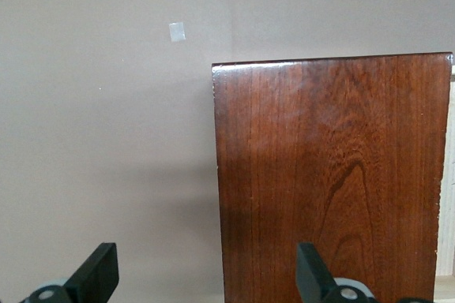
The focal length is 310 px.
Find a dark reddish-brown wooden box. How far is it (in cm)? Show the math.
Position in the image: (330, 185)
Edge pixels: (218, 200), (439, 189)
Span in the image = √((439 - 218)² + (200 - 189)²) = 221 px
Real span ≈ 25.2 cm
Depth = focal length · real span / span in the image = 310 · 25.2 / 221 = 35.3 cm
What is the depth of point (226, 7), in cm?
51.1
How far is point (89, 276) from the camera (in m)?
0.123
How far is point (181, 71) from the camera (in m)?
0.530
